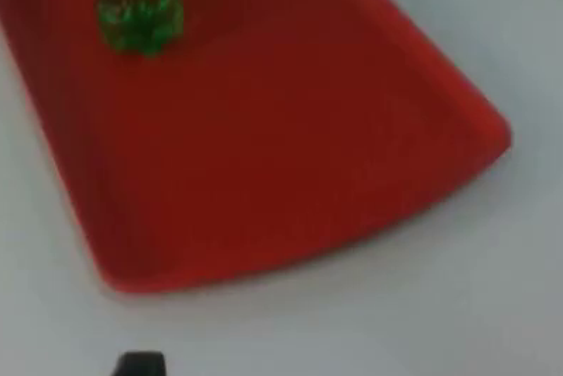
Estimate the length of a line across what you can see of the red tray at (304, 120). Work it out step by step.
True size ≈ 25.2 cm
Edges: (49, 143), (393, 5)
Size in the image = √((393 - 49)² + (143 - 5)²) = 371 px
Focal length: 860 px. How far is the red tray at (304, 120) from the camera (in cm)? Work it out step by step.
Depth = focal length · true size / size in the image = 860 · 25.2 / 371 = 58.4 cm
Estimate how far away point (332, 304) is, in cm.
46.2
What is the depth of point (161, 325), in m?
0.465
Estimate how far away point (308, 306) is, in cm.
46.3
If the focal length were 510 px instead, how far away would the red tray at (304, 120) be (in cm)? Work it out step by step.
Depth = focal length · true size / size in the image = 510 · 25.2 / 371 = 34.6 cm
